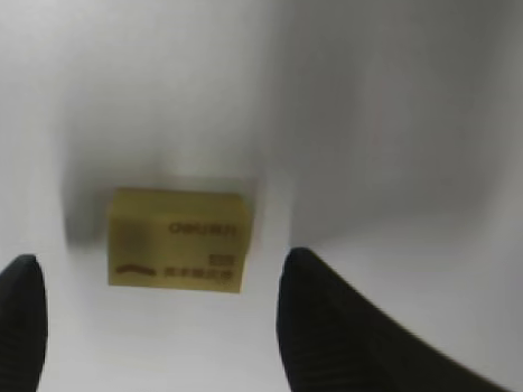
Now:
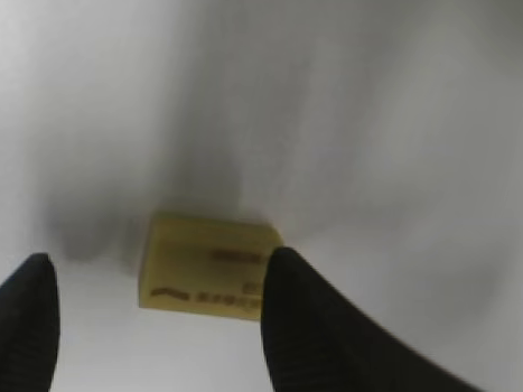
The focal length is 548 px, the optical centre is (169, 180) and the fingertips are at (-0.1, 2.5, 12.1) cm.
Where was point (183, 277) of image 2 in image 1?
[147, 253]
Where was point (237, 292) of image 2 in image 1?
[205, 265]
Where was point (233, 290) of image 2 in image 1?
[200, 263]
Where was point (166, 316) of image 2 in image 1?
[134, 291]
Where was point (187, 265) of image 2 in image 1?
[146, 242]
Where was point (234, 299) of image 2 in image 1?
[203, 272]
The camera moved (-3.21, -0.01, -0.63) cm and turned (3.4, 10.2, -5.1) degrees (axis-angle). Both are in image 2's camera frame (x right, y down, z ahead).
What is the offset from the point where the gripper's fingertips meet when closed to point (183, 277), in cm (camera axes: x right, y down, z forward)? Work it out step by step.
Match in image 1: (147, 253)
Lens distortion: small
With the camera's turn undone = (147, 253) rotated by (-3.4, -10.2, 5.1) degrees = (39, 282)
Parallax in x = 39 − 183 = -144 px
Pixels from centre = 39 − 169 = -130 px
Depth = (focal length × move right − pixels from centre × move ahead) ÷ parallax = (548 × (-3.21) − (-130) × (-0.63)) ÷ (-144) = (-1759.08 − 81.9) ÷ (-144) = -1840.98 ÷ (-144) = 12.8 cm
Right of the camera = (x − centre x) × depth ÷ focal length = (183 − 169) × 12.8 ÷ 548 = 0.3 cm
Down from the camera = (y − centre y) × depth ÷ focal length = (277 − 180) × 12.8 ÷ 548 = 2.3 cm
From the fingertips = (right, down, depth) − fingertips = (0.3, 2.3, 12.8) − (-0.1, 2.5, 12.1) = (0.4, -0.2, 0.7) cm
Is that point where the fingertips would close? maybe
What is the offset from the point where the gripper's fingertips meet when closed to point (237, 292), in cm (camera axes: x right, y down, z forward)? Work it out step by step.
Match in image 1: (205, 265)
Lens distortion: small
With the camera's turn undone = (205, 265) rotated by (-3.4, -10.2, 5.1) degrees = (98, 298)
Parallax in x = 98 − 237 = -139 px
Pixels from centre = 98 − 169 = -71 px
Depth = (focal length × move right − pixels from centre × move ahead) ÷ parallax = (548 × (-3.21) − (-71) × (-0.63)) ÷ (-139) = (-1759.08 − 44.73) ÷ (-139) = -1803.81 ÷ (-139) = 13.0 cm
Right of the camera = (x − centre x) × depth ÷ focal length = (237 − 169) × 13.0 ÷ 548 = 1.6 cm
Down from the camera = (y − centre y) × depth ÷ focal length = (292 − 180) × 13.0 ÷ 548 = 2.7 cm
From the fingertips = (right, down, depth) − fingertips = (1.6, 2.7, 13.0) − (-0.1, 2.5, 12.1) = (1.7, 0.2, 0.9) cm
Is that point where the fingertips would close? maybe
